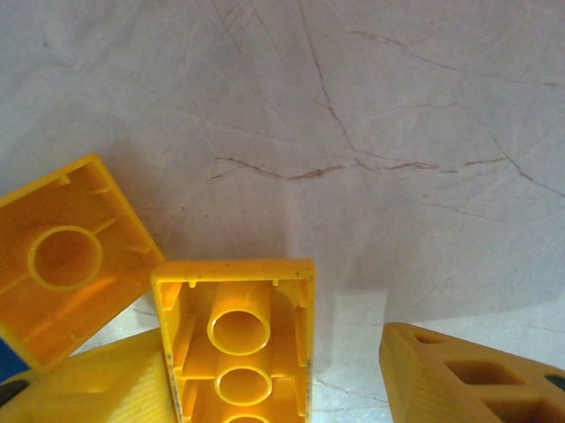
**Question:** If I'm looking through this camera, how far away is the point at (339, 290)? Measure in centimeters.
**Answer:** 9.6 centimeters

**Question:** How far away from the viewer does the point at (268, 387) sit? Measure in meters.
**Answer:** 0.076 meters

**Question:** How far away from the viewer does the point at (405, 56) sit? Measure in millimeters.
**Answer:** 73 millimeters

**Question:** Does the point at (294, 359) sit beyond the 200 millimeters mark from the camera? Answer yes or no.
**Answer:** no

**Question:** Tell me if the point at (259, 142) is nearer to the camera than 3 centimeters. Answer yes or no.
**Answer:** no

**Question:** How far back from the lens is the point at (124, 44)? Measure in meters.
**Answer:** 0.071 meters

